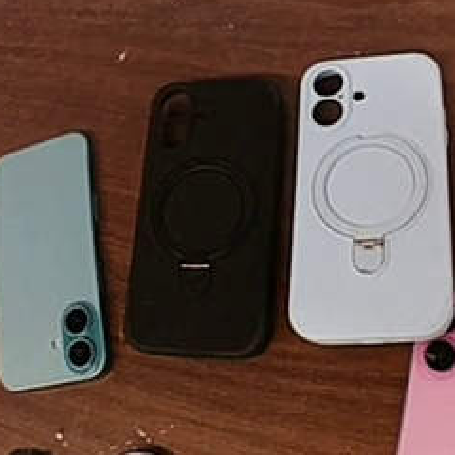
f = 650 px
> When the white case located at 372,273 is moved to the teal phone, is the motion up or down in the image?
down
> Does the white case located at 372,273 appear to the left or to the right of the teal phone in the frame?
right
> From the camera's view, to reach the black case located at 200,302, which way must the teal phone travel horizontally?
right
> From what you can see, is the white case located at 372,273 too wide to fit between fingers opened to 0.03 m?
yes
